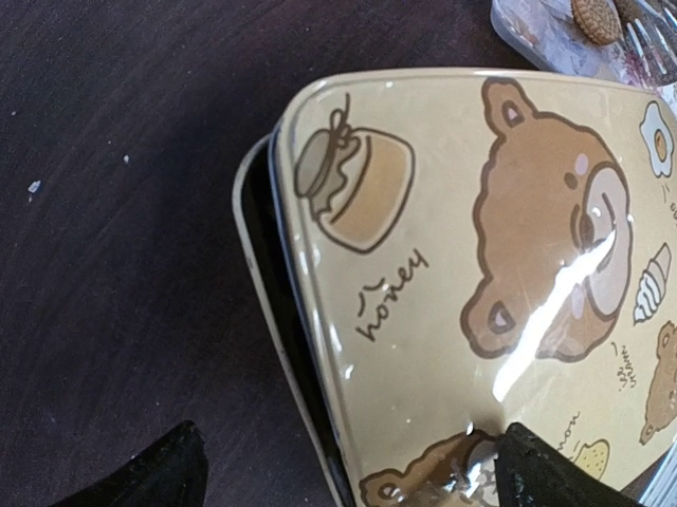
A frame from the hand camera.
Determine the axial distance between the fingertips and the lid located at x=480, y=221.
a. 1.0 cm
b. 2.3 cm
b
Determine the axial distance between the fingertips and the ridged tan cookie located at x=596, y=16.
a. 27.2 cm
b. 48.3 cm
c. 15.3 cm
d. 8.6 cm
c
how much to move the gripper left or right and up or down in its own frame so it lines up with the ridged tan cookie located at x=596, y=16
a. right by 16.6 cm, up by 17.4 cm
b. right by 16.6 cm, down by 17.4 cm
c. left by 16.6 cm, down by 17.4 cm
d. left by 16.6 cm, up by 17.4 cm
a
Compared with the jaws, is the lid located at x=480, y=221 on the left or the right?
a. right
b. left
a
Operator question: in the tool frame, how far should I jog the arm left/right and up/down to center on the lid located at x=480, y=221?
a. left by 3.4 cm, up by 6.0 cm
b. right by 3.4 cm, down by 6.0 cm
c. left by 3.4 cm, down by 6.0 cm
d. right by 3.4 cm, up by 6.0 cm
d
